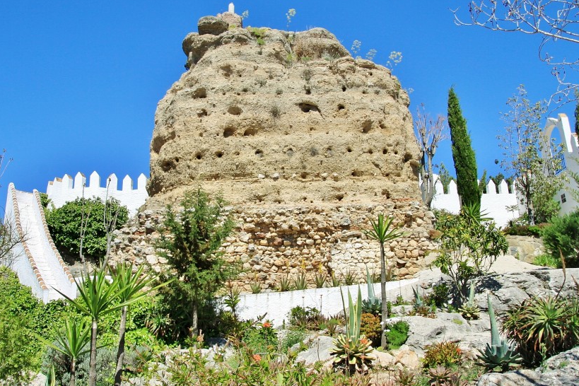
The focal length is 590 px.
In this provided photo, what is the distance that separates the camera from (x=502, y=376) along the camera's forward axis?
9.86m

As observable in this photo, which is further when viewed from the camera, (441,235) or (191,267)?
(441,235)

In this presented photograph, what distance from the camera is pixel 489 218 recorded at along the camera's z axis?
1557 centimetres

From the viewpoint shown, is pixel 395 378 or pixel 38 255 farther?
pixel 38 255

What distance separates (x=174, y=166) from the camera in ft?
58.8

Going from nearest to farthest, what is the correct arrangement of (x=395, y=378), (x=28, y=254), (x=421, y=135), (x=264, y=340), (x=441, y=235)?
(x=395, y=378)
(x=264, y=340)
(x=441, y=235)
(x=28, y=254)
(x=421, y=135)

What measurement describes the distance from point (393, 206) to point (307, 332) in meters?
5.09

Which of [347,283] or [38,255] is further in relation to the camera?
[38,255]

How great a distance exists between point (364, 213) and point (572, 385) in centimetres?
831

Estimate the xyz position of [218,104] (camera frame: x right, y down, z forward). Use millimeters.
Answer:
(-2196, -2759, 18292)

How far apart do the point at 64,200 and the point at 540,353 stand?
25.0 metres

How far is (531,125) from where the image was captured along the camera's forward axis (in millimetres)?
30024

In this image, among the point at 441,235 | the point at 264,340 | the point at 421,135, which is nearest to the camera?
the point at 264,340

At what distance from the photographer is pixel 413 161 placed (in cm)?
1907

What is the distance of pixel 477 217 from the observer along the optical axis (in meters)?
15.8

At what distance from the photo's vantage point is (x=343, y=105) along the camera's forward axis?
1890 centimetres

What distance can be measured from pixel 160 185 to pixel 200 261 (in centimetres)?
509

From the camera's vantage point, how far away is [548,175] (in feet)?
96.4

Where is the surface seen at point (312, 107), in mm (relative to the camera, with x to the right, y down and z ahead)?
(745, -2729, 18944)

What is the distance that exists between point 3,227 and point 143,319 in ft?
28.6

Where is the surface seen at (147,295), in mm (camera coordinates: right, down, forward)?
(-3637, 2611, 15153)

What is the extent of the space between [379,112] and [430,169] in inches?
336

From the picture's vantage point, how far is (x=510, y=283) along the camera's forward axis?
14523mm
